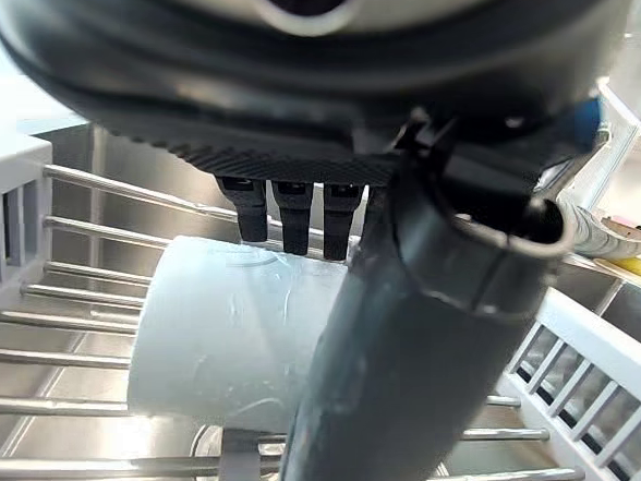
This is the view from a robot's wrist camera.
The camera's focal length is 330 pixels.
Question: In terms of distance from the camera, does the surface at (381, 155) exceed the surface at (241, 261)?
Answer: No

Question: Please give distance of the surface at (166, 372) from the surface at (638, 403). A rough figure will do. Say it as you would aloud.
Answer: Twenty-three centimetres

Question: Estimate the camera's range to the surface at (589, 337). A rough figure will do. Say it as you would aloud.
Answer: Twenty centimetres

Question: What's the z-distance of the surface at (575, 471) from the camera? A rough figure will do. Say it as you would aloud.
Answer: Seventeen centimetres

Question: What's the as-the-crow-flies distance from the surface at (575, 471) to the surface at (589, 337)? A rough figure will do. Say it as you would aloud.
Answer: Eight centimetres

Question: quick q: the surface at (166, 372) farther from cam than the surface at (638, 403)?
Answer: No

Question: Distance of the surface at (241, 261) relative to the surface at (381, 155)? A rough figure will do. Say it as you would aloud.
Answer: Eight centimetres

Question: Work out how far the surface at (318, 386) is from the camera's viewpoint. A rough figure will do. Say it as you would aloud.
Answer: Seven centimetres

